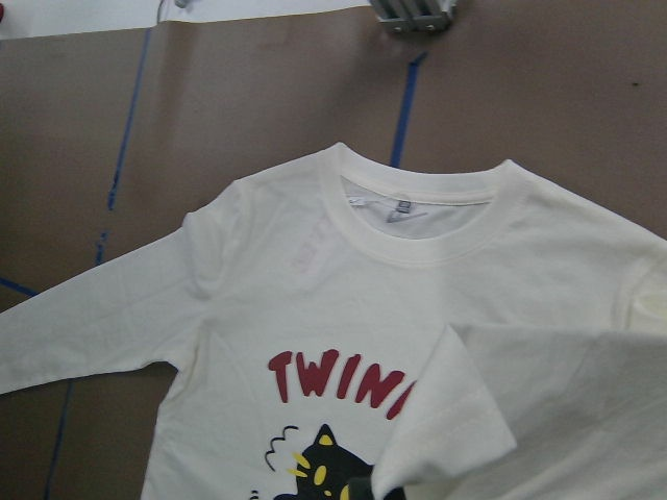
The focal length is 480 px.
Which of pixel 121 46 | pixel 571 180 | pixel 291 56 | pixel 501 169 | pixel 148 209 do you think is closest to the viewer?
pixel 571 180

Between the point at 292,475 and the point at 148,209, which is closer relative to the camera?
the point at 292,475

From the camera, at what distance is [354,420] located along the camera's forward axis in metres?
0.437

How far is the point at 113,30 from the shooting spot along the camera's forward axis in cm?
69.8

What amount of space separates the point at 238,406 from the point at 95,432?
0.763 feet

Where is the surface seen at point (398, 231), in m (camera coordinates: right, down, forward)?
(0.059, -0.015, 0.446)

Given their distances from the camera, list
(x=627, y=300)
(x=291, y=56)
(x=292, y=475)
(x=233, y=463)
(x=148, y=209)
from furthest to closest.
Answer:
1. (x=148, y=209)
2. (x=291, y=56)
3. (x=233, y=463)
4. (x=292, y=475)
5. (x=627, y=300)

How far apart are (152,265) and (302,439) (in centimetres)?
28.4

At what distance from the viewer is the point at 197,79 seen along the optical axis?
59.9 cm

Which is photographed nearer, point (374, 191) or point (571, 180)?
point (571, 180)

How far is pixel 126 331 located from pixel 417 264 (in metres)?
0.381

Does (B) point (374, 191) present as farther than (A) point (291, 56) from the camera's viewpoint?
No

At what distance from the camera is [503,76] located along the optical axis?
1.374 ft

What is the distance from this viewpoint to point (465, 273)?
0.413 m

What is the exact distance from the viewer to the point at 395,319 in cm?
43.5

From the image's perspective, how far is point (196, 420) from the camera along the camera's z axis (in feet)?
1.727

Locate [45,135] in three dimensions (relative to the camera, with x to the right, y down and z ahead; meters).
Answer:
(-0.449, -0.175, 0.745)

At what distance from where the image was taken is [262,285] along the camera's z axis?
508 millimetres

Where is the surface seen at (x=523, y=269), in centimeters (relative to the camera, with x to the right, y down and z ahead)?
(15.3, 1.7, 39.1)

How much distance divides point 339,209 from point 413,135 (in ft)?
0.328

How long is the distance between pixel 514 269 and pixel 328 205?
0.187 metres

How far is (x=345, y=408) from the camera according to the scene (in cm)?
44.3

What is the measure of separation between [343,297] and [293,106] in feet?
0.708
